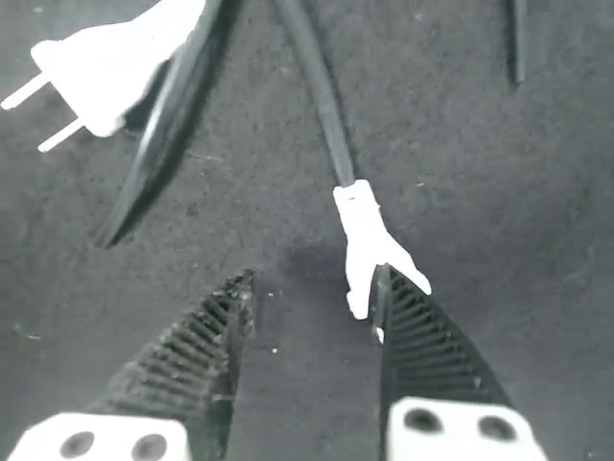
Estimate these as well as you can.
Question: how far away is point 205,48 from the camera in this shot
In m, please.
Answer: Relative to the camera, point 205,48 sits at a depth of 0.109 m.

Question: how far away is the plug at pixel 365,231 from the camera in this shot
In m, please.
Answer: Relative to the camera, the plug at pixel 365,231 sits at a depth of 0.123 m.

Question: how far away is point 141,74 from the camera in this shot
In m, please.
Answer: Relative to the camera, point 141,74 sits at a depth of 0.105 m.

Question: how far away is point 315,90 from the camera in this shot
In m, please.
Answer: Relative to the camera, point 315,90 sits at a depth of 0.112 m.

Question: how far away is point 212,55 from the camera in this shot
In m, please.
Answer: Relative to the camera, point 212,55 sits at a depth of 0.109 m.

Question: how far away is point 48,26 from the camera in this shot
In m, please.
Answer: Relative to the camera, point 48,26 sits at a depth of 0.107 m.

